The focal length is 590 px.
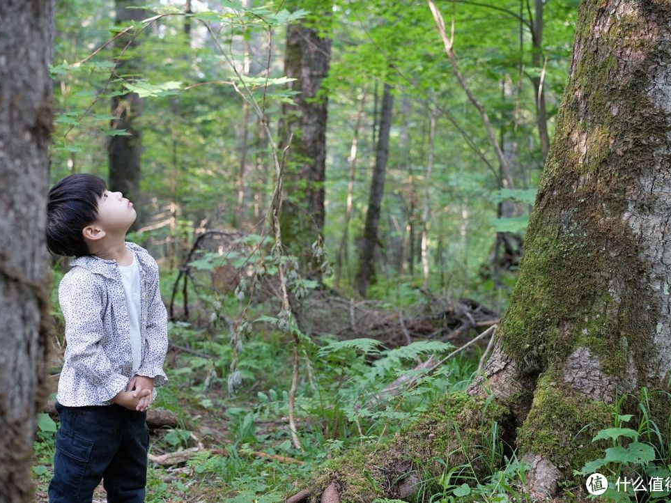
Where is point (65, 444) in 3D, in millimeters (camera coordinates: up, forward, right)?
(-810, 2449, -1129)

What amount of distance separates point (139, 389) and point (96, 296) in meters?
0.45

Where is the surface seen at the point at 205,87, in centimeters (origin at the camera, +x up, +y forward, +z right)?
(384, 1374, -304)

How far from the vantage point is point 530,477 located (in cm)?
259

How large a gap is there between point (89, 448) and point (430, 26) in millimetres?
6013

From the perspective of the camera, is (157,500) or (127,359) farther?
(157,500)

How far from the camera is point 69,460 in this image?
244 cm

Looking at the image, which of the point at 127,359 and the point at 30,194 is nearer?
the point at 30,194

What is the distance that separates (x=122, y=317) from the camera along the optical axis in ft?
8.37

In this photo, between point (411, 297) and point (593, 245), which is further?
point (411, 297)

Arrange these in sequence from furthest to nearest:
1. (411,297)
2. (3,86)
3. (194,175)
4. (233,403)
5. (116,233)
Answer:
1. (194,175)
2. (411,297)
3. (233,403)
4. (116,233)
5. (3,86)

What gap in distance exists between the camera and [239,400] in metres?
4.94

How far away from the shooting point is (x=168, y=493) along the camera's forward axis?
332 cm

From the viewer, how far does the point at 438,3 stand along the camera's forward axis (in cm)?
691

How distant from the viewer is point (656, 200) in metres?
2.65

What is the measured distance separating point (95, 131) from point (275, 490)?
12.2m

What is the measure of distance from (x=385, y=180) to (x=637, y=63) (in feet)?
32.7

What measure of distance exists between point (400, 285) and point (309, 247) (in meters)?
3.50

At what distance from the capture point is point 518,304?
3020 mm

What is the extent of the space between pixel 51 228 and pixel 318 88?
6049mm

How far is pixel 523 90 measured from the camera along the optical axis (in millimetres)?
11767

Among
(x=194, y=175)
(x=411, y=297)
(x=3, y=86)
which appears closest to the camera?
(x=3, y=86)

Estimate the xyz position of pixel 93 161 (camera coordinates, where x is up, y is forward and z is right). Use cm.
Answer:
(208, 1359, -563)
